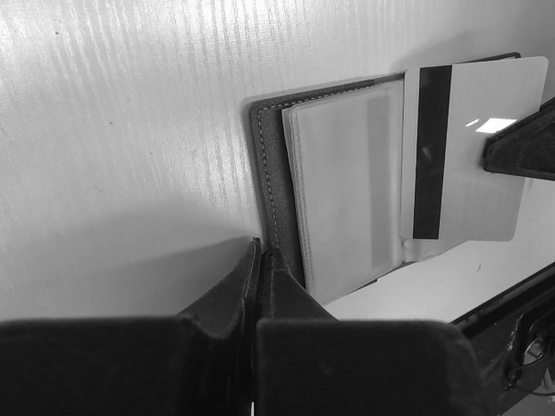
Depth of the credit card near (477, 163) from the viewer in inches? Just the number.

6.2

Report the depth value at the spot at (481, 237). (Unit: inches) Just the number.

6.7

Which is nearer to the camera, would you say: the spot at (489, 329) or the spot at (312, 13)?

spot at (312, 13)

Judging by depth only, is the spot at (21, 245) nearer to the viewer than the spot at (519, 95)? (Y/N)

Y

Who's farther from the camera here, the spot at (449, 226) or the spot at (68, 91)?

spot at (449, 226)

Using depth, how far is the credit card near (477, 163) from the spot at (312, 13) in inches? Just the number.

3.8

